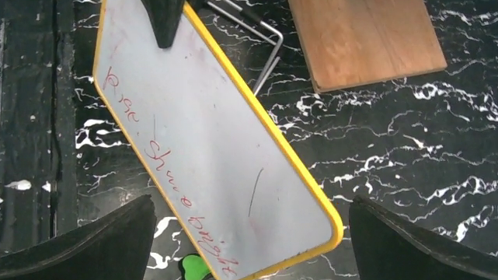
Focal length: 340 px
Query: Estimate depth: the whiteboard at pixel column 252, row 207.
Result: 282 mm
